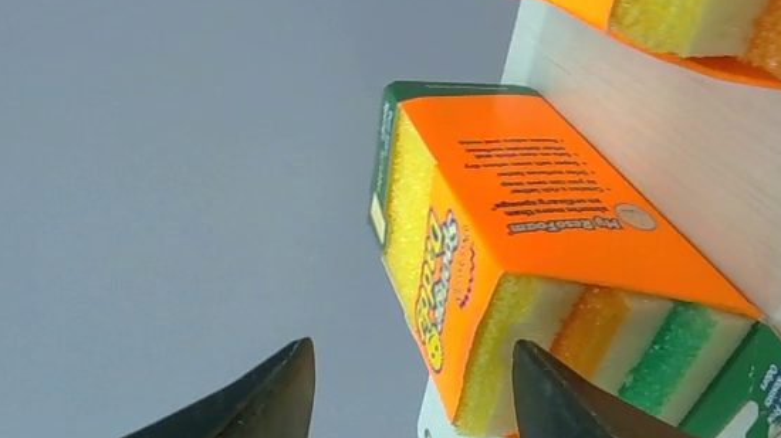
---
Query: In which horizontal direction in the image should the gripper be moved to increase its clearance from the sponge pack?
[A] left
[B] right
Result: A
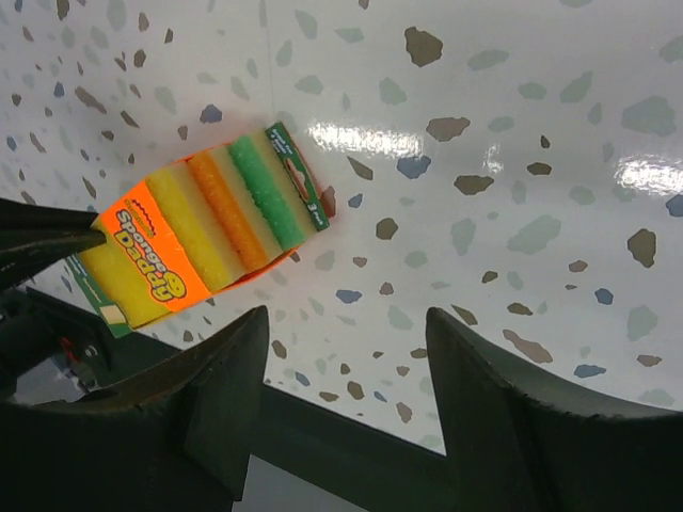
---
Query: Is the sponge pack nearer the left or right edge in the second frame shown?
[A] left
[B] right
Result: A
